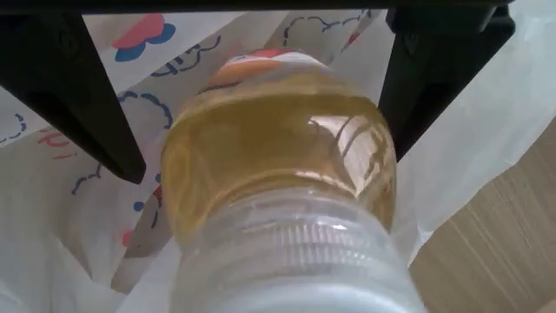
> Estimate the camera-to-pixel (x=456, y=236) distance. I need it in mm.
243 millimetres
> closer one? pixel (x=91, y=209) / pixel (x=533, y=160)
Pixel (x=91, y=209)
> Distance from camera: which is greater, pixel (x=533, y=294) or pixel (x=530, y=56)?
Pixel (x=533, y=294)
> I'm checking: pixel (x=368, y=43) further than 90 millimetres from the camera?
Yes
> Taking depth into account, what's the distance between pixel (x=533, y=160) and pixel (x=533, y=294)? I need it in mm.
156 millimetres
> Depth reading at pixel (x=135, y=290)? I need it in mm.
170 millimetres
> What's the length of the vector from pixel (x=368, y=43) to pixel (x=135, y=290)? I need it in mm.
205 millimetres
